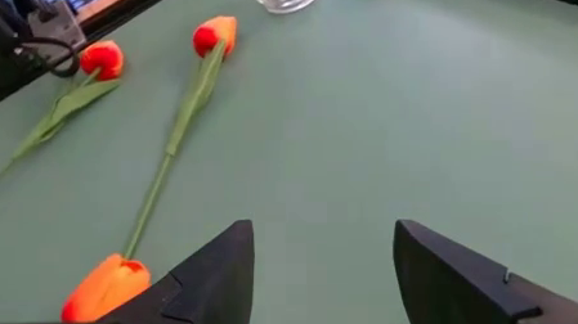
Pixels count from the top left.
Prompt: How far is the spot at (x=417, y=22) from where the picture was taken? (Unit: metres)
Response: Looks like 0.311 m.

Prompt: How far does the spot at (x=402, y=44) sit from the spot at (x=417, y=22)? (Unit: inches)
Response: Best guess: 1.0 in.

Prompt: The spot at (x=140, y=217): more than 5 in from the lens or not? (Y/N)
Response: Y

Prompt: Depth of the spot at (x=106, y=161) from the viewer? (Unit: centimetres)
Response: Estimated at 32.0 cm.

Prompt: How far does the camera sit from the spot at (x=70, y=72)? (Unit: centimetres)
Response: Its depth is about 40.8 cm.

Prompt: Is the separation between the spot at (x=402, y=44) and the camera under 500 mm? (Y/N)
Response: Y

